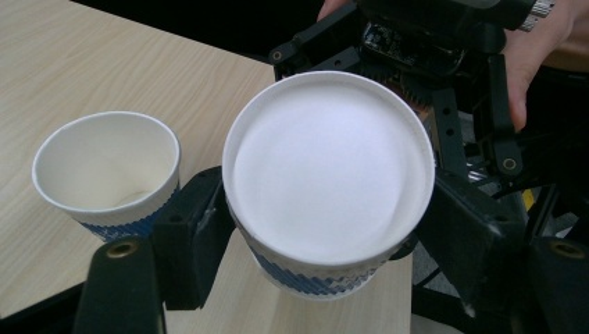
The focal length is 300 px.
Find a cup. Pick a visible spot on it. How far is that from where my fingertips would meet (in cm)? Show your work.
Where the fingertips would meet: pixel (320, 187), depth ~ 11.4 cm
Cup: pixel (107, 162), depth ~ 22.4 cm
Ahead = object depth - fingertip depth = 22.4 - 11.4 = 11.0 cm
Right of the fingertips ~ -14.9 cm
Down from the fingertips ~ -1.1 cm
Total distance = sqrt(ahead**2 + right**2 + down**2) = sqrt(11.0**2 + (-14.9)**2 + (-1.1)**2) = 18.6 cm
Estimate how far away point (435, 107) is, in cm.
14.2
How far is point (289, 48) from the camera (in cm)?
16.9
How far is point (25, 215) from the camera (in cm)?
24.0
